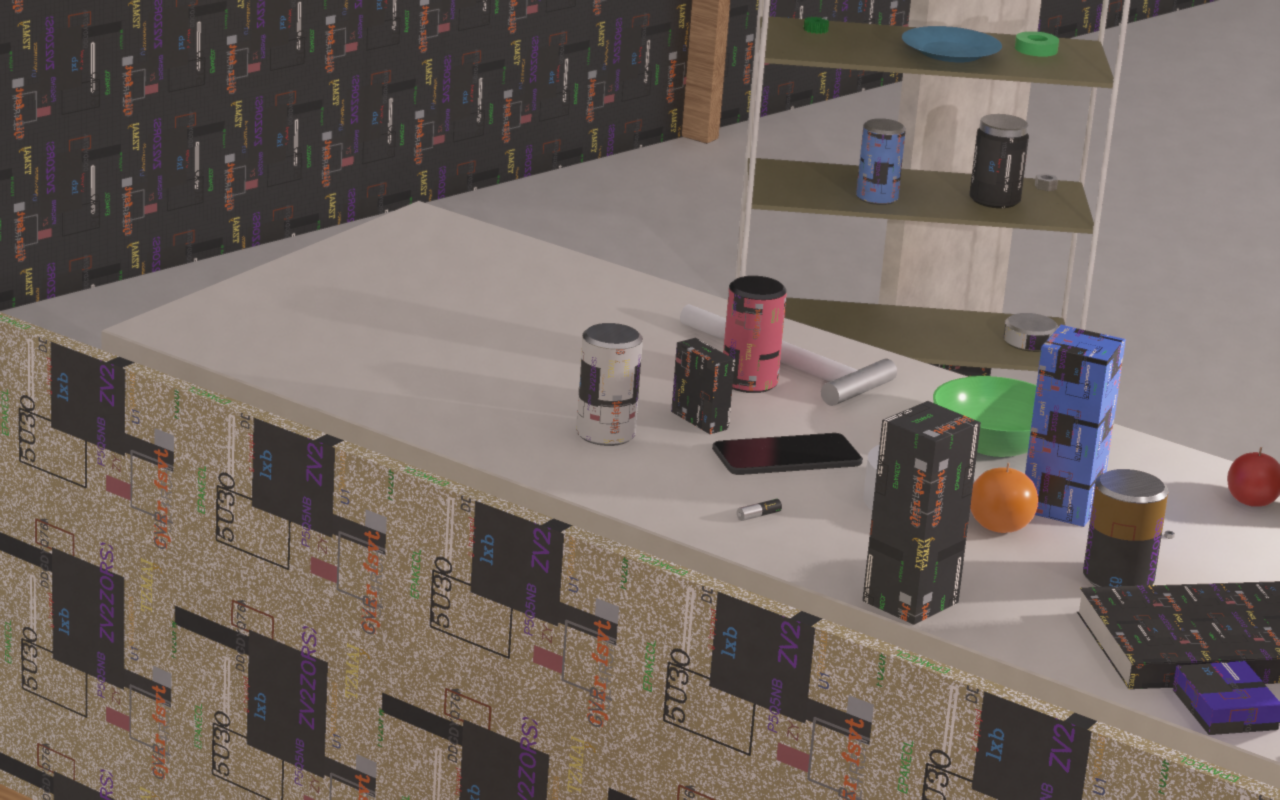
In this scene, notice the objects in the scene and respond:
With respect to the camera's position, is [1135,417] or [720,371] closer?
[720,371]

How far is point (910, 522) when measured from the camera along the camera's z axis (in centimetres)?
312.6

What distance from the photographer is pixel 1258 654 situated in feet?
10.15

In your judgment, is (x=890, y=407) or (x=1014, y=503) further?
(x=890, y=407)

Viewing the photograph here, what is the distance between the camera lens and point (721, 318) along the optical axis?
378.3cm

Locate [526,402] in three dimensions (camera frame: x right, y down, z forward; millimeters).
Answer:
(-128, 3, 3585)

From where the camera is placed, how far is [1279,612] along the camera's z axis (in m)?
3.18

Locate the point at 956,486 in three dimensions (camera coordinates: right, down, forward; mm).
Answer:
(311, 85, 3132)

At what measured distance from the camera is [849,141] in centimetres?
668.9

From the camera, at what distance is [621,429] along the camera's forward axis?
3486 millimetres

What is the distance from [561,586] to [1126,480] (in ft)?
1.98

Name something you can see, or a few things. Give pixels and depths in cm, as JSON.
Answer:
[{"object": "box", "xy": [920, 511], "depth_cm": 311.3}, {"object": "phone", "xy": [787, 453], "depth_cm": 348.9}]

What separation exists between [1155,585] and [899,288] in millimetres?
2047

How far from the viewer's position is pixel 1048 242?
20.418 ft

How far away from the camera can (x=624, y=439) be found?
3.49m

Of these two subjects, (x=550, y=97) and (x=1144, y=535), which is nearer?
(x=1144, y=535)

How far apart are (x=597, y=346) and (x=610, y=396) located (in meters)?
0.06

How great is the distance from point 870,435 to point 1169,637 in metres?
0.56
